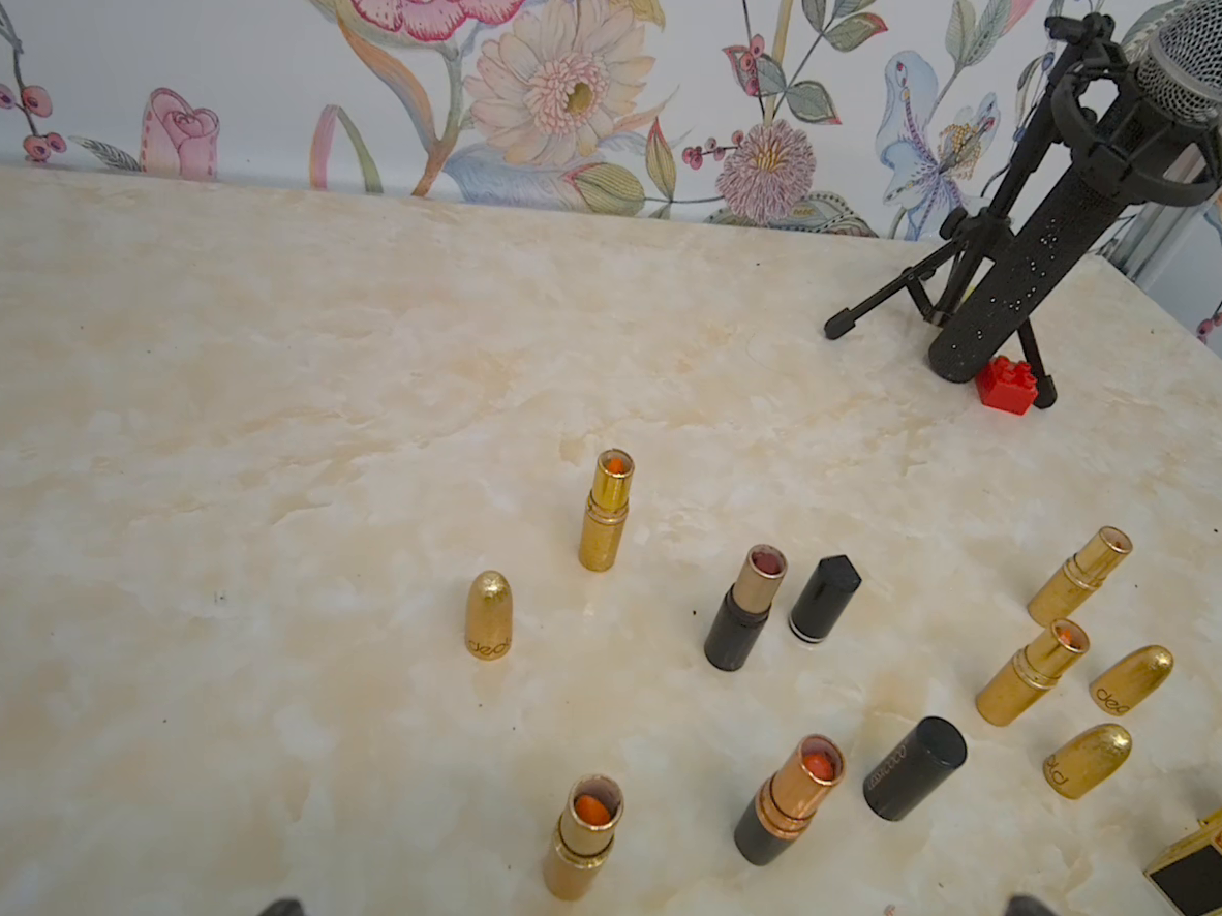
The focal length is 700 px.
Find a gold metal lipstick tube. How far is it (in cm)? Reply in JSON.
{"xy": [1035, 668], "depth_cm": 30.1}
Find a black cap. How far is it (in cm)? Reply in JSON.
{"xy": [835, 581], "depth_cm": 30.7}
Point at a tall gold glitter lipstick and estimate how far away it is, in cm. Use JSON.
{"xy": [615, 465], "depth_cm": 29.9}
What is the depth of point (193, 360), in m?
0.360
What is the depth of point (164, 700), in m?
0.252
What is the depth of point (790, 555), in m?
0.366
